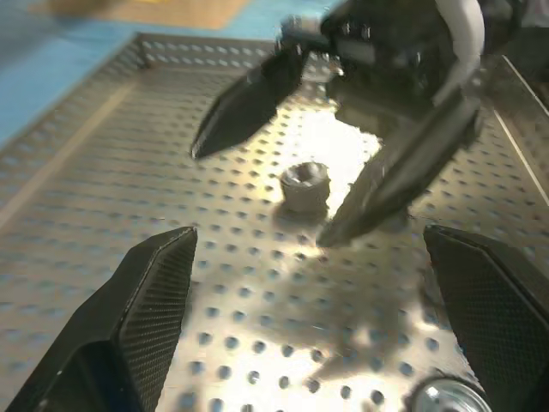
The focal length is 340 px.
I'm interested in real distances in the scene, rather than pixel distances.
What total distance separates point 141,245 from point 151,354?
26 mm

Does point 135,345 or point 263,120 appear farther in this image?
point 263,120

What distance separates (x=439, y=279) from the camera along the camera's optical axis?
94mm

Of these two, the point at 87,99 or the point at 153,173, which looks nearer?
the point at 153,173

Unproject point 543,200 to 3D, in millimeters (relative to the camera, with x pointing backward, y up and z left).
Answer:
(-241, 6, -197)

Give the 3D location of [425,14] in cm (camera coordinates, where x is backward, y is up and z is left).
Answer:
(-12.8, 7.5, -5.9)

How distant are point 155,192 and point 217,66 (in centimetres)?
20.0

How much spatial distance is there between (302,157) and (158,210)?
0.122 metres

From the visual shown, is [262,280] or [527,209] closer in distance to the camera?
[262,280]

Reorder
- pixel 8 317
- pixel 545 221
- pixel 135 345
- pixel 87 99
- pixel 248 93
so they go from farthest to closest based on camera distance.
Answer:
pixel 87 99 → pixel 545 221 → pixel 8 317 → pixel 248 93 → pixel 135 345

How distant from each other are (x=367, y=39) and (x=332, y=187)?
13.4 centimetres

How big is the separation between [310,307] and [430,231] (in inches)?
4.12

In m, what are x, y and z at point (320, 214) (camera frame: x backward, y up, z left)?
(-0.236, -0.004, -0.032)

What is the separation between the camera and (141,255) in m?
0.077

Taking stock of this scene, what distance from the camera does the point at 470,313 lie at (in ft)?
0.258

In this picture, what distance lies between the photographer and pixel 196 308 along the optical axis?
0.613 ft

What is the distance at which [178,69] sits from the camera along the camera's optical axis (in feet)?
1.282

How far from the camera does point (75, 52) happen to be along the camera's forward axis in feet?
1.389

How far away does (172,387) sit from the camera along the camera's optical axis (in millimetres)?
159

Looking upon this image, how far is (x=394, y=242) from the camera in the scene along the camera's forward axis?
0.218m

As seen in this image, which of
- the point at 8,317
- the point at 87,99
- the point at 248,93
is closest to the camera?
the point at 248,93

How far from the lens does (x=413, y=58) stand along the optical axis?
0.129 metres

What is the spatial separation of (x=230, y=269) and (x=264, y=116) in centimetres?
9.4
